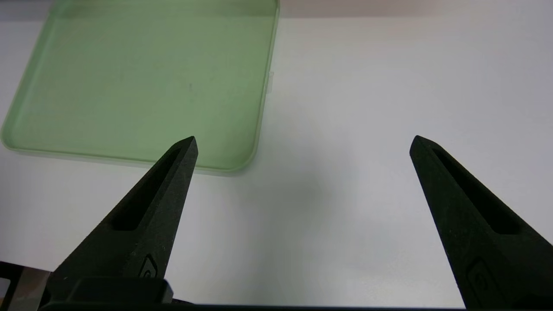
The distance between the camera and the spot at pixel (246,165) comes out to 0.33 m.
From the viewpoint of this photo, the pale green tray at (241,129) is 0.34 m away.
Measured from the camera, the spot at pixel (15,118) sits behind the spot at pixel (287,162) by 0.09 m.
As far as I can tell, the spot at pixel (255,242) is 0.31 m from the camera.
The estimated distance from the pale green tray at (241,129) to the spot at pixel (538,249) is 0.30 m.
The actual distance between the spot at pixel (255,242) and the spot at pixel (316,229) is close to 0.07 m.
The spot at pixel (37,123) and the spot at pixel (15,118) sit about 0.04 m from each other.
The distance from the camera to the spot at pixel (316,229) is 0.30 m.
